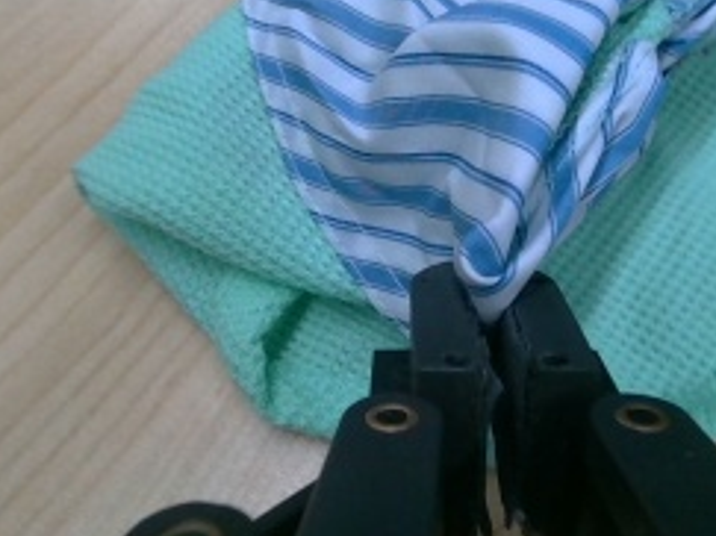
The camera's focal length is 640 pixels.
### Tell me the distance from the viewpoint to the spot at column 396, row 80. Answer in inches.
roughly 4.1 in

### How far from the spot at column 10, row 381 is the spot at column 154, row 284, in inches?
roughly 1.3 in

### How far from the camera would you say the striped fabric at column 478, row 89 is, in inches?
roughly 3.7 in

